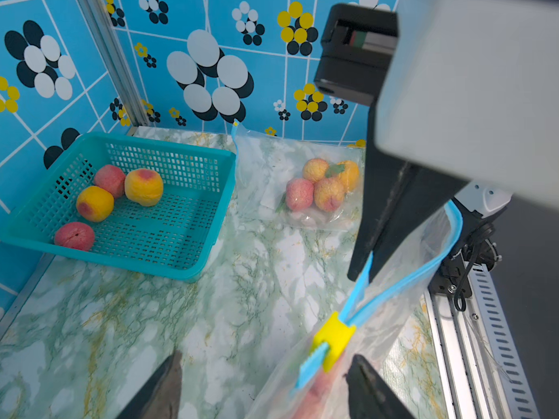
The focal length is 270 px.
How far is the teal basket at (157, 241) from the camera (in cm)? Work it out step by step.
True size ≈ 35.2 cm
Edges: (40, 183), (223, 219)
Size in pixels = √((223 − 40)² + (219 − 183)²) = 187 px
Depth = focal length × true size / size in pixels = 270 × 35.2 / 187 = 50.8 cm
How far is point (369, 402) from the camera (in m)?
0.077
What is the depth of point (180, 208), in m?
0.598
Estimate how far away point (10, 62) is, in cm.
44.1
